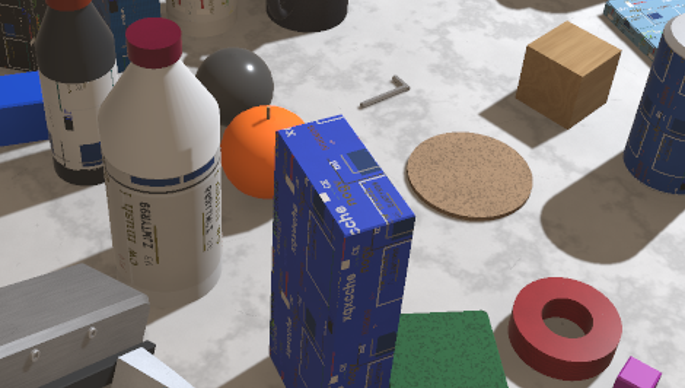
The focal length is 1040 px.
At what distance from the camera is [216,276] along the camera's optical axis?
0.675m

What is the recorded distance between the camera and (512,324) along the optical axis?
0.656 metres

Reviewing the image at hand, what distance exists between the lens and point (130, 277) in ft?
2.140

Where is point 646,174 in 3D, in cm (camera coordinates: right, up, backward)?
(22.0, 1.4, -76.4)

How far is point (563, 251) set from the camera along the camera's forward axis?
72.2cm

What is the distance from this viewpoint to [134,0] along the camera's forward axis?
0.793 m

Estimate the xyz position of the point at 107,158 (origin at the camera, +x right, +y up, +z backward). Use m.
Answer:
(-0.135, 0.020, -0.593)

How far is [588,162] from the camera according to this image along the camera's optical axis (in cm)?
79.1

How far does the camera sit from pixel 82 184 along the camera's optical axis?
73.6 cm

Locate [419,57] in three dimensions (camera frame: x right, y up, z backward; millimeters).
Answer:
(64, 114, -874)

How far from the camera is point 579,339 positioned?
643mm

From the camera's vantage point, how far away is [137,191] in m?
0.594
